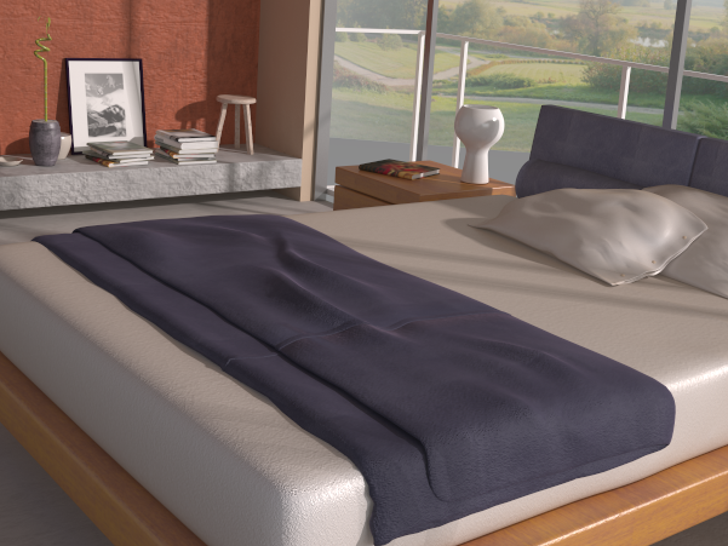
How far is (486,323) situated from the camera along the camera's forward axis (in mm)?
2821

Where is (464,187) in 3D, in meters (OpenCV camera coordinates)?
(0.44, -0.38, 4.68)

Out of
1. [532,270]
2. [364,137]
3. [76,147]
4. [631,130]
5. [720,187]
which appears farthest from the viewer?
[364,137]

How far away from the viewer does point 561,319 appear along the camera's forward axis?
296 centimetres

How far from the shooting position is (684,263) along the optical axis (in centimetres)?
340

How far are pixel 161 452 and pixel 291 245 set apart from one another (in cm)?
120

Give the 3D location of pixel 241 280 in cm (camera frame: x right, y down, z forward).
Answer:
(-34, 2, 304)

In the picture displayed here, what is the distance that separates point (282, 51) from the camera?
6.73 meters

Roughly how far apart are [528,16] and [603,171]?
1932 cm

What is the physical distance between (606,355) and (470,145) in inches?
84.9

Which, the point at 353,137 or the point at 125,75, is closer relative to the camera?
the point at 125,75

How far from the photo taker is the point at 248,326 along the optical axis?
2687 millimetres

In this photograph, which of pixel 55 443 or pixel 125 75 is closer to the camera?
pixel 55 443

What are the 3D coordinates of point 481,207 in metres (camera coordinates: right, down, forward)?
(0.47, -0.26, 4.28)

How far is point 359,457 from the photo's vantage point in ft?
6.81

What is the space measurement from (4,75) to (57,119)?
390mm

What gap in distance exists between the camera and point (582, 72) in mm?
22935

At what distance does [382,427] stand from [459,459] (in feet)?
0.56

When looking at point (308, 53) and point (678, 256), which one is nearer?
point (678, 256)

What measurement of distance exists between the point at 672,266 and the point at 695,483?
0.97 m

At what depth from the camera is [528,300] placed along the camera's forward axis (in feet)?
10.2

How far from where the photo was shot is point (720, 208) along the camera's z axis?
354 cm

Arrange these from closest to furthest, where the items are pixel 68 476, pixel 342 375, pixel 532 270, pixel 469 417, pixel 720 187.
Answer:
pixel 469 417
pixel 342 375
pixel 68 476
pixel 532 270
pixel 720 187
